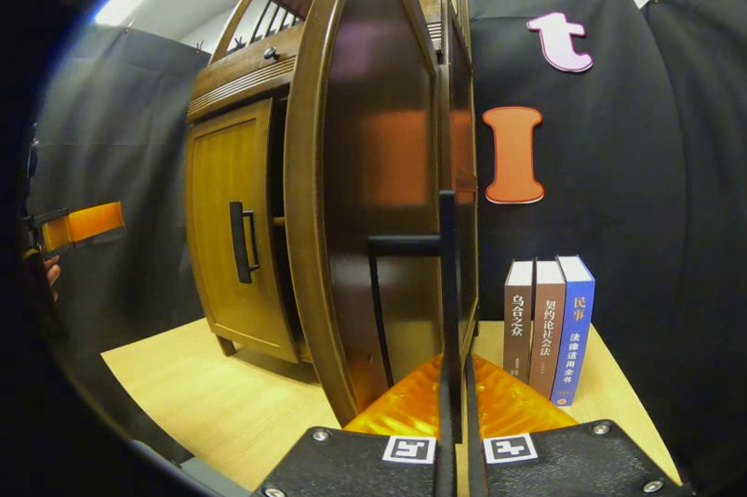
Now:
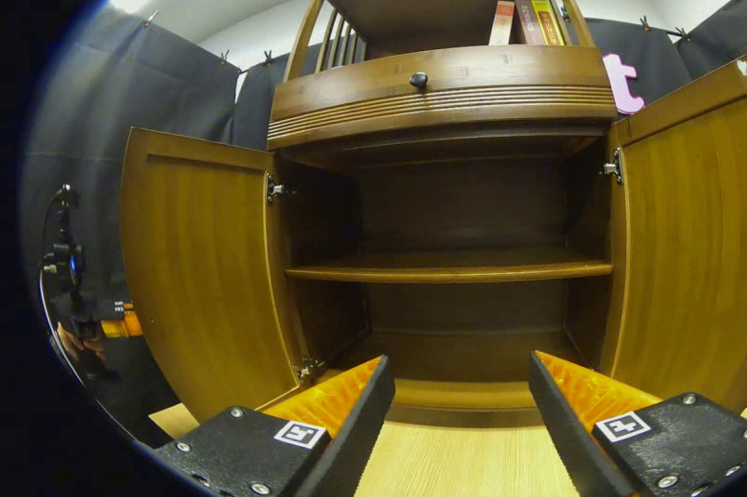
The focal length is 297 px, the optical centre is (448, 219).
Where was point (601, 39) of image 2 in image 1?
[546, 0]
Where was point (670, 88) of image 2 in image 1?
[626, 47]
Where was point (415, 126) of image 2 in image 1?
[263, 91]
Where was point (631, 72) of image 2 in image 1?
[577, 30]
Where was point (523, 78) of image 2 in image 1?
hidden
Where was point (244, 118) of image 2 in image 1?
hidden
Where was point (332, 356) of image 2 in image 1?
hidden
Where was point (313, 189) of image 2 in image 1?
hidden
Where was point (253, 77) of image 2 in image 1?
hidden
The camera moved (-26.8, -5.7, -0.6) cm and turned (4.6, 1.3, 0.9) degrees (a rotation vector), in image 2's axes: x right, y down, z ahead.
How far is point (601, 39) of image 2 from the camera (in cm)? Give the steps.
In image 1: (546, 0)
Lens distortion: too large to triangulate
Depth by eye ≈ 86.3 cm
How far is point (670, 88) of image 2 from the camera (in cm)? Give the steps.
In image 1: (626, 47)
Lens distortion: too large to triangulate
Depth by eye ≈ 81.0 cm
